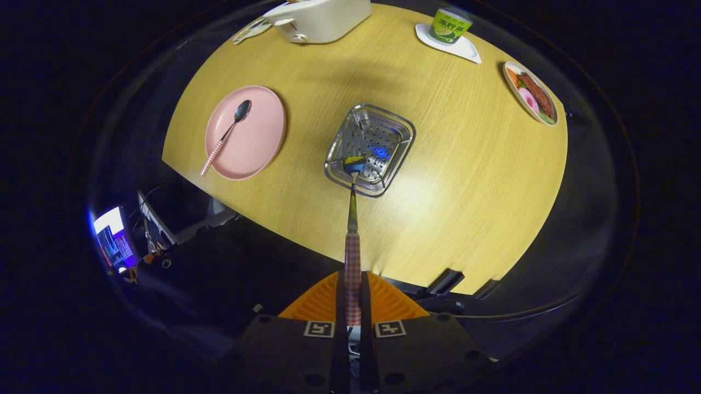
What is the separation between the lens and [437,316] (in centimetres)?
6.4

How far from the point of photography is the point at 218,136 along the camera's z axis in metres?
0.282

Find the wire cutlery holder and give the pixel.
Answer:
(395, 128)

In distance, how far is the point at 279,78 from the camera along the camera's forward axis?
9.69 inches

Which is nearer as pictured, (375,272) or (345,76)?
(345,76)

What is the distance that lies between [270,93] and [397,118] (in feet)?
0.777

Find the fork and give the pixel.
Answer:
(351, 241)

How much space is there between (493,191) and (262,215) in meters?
0.445

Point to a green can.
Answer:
(449, 25)

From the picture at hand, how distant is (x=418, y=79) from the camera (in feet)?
0.730

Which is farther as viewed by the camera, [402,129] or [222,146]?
[222,146]

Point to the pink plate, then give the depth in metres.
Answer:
(263,136), 0.279 metres

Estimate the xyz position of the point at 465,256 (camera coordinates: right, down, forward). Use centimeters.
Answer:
(22.7, 12.4, 30.3)

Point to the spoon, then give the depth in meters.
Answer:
(225, 135), 0.276 meters

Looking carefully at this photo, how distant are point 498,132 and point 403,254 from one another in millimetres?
321

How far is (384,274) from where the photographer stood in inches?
13.18

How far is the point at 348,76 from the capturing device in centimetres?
23.8

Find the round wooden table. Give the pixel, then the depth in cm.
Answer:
[465,180], 25.8 cm

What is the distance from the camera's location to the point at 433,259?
0.311 metres

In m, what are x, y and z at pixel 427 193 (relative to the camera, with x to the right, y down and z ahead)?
(0.117, -0.019, 0.273)

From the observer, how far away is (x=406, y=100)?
0.238 meters

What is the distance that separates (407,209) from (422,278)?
0.186 m
